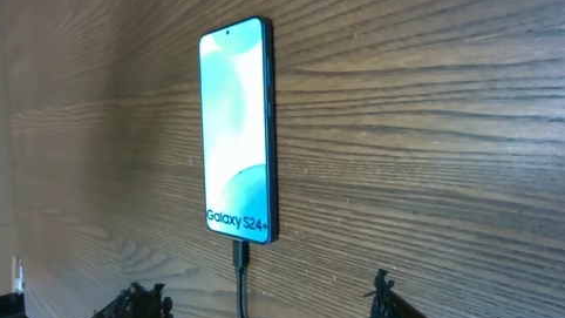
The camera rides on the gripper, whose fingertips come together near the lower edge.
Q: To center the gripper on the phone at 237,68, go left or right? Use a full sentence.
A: From the hand's current position, the phone at 237,68 is to the left.
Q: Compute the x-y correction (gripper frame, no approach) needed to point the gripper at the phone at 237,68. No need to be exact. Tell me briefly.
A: Shift 2 centimetres left and 2 centimetres up.
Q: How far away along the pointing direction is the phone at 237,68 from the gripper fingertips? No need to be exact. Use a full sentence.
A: In the gripper's forward direction, the gap from the tips to the phone at 237,68 measures 21 centimetres.
